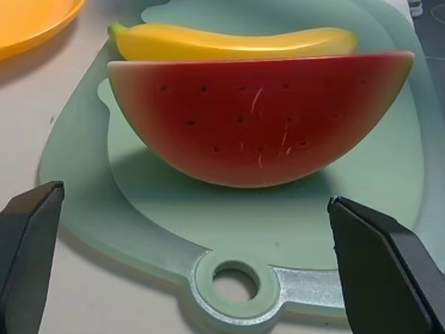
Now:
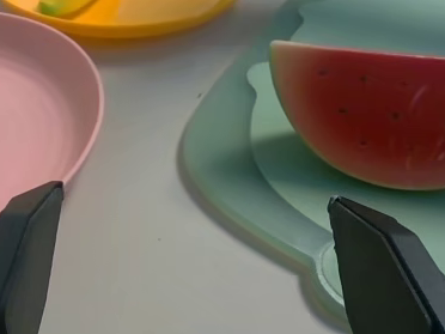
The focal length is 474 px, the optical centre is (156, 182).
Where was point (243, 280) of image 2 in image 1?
[120, 315]
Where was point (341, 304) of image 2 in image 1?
[223, 320]
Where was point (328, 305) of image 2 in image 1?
[210, 323]
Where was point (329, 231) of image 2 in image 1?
[198, 244]
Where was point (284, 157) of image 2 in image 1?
[144, 173]
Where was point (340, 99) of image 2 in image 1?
[185, 111]
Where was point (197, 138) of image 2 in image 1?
[53, 167]
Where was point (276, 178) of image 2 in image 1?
[139, 198]
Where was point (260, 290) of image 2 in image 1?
[139, 322]
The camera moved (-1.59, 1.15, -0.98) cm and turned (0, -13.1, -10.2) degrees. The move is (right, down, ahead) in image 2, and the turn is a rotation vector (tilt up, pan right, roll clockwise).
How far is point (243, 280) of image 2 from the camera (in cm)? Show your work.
Same point in image 1: (120, 315)
Lens distortion: small
With the camera's turn undone = (120, 315) rotated by (0, 13.1, 10.2) degrees = (205, 317)
Disparity in x = 205 - 243 = -38 px
Pixels from centre = 205 - 156 = 49 px
Depth = (focal length * move right - pixels from centre * move ahead) / disparity = (474 * (-1.59) - 49 * (-0.98)) / (-38) = (-753.66 - (-48.02)) / (-38) = -705.64 / (-38) = 18.6 cm
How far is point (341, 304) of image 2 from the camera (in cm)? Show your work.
Same point in image 1: (223, 320)
Lens distortion: small
With the camera's turn undone = (223, 320) rotated by (0, 13.1, 10.2) degrees = (311, 348)
Disparity in y = 348 - 304 = 44 px
Pixels from centre = 348 - 182 = 166 px
Depth = (focal length * move down - pixels from centre * move ahead) / disparity = (474 * 1.15 - 166 * (-0.98)) / 44 = (545.1 - (-162.68)) / 44 = 707.78 / 44 = 16.1 cm
